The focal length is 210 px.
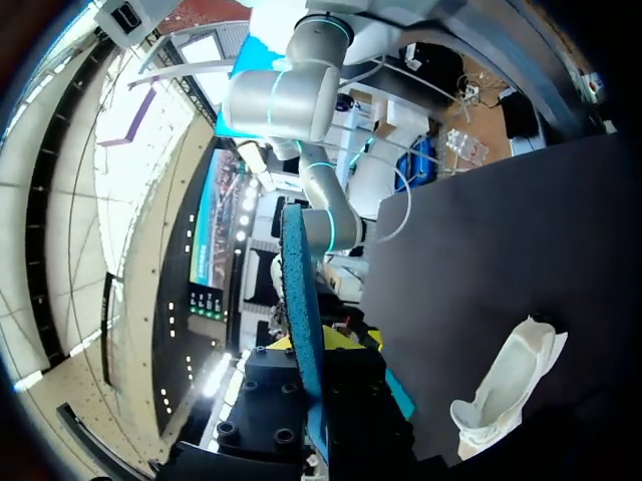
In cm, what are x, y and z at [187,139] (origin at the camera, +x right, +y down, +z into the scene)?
(-351.8, -282.8, 434.3)

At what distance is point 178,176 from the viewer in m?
4.514

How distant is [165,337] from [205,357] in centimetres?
153.3

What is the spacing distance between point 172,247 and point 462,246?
20.483 feet

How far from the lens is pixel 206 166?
5.598m

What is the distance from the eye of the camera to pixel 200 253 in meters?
5.845

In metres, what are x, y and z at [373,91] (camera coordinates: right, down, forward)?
(0.472, -1.332, 1.437)

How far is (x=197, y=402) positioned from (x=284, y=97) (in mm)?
7824

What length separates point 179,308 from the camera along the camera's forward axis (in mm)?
5196

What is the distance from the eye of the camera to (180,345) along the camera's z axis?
198.16 inches

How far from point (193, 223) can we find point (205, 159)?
6.562 ft

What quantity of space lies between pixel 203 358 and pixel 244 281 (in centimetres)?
302.7

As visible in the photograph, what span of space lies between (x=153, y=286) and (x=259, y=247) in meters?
3.619

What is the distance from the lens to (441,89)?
1.171m

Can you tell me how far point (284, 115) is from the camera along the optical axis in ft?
0.874

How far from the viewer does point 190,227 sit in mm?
5539

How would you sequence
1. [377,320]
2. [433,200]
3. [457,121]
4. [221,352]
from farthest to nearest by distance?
[221,352] → [457,121] → [377,320] → [433,200]

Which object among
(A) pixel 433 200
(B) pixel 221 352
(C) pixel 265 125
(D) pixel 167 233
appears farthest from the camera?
(B) pixel 221 352

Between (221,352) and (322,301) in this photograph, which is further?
(221,352)

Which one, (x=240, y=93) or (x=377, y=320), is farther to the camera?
(x=377, y=320)

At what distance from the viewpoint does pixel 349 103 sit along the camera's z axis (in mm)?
2320

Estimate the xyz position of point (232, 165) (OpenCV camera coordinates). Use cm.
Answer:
(-270.4, -249.2, 590.2)

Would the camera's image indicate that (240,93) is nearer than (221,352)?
Yes
